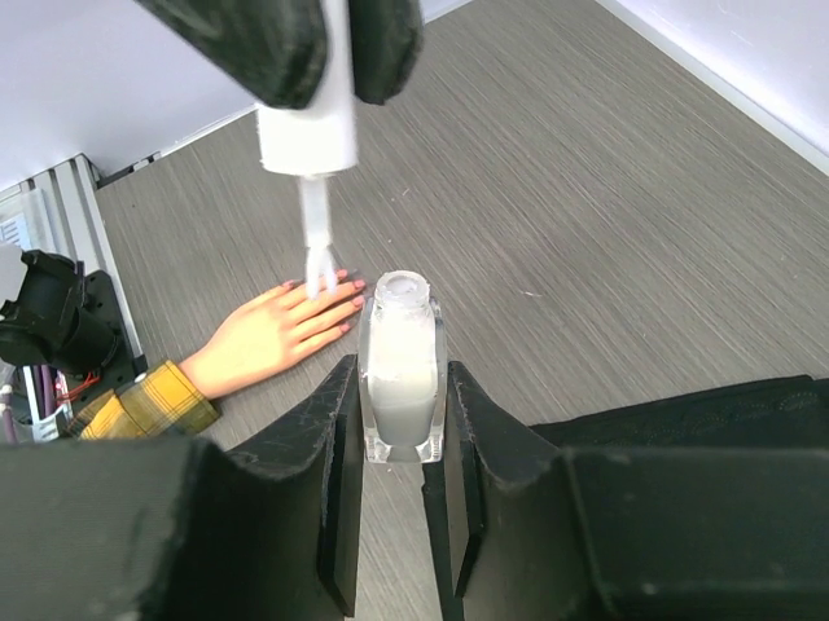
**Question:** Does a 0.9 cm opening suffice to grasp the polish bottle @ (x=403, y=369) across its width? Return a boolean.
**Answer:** false

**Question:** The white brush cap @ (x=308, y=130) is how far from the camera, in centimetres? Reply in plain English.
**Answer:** The distance between the lens and the white brush cap @ (x=308, y=130) is 8.3 cm.

